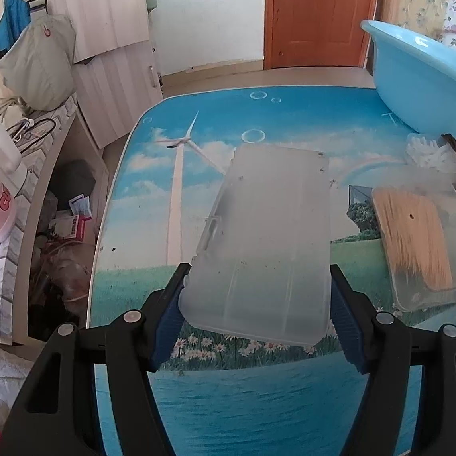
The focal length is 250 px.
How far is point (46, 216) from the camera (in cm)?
61.4
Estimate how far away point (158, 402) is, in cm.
8.5
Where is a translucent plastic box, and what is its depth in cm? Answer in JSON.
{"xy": [258, 280], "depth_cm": 9.5}
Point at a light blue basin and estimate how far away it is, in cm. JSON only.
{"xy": [435, 89], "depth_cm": 17.0}
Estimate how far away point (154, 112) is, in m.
0.244
